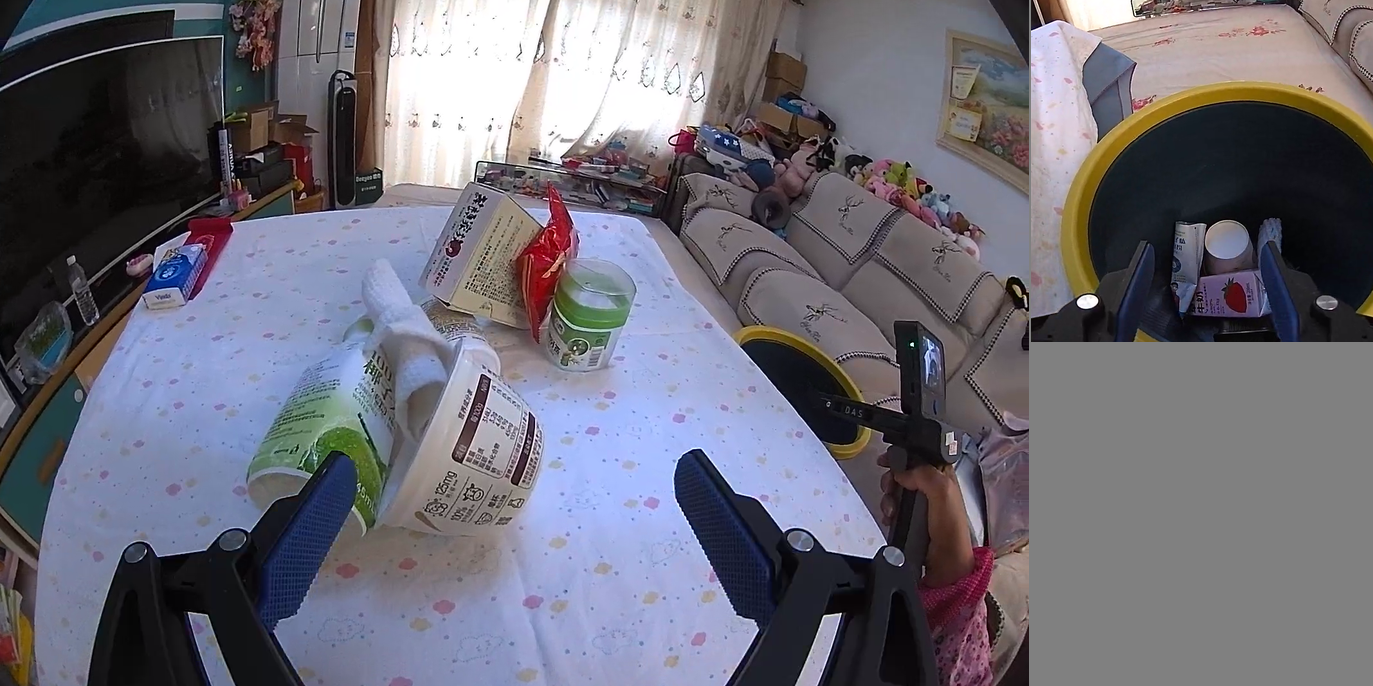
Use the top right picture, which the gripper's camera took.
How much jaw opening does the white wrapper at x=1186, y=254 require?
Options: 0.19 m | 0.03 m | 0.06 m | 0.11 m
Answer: 0.03 m
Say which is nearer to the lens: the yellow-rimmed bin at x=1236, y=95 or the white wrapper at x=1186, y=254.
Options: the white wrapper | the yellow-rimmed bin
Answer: the yellow-rimmed bin
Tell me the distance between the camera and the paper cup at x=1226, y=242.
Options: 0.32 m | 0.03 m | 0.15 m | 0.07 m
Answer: 0.32 m
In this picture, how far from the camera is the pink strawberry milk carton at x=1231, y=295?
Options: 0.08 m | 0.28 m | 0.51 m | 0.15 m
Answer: 0.28 m
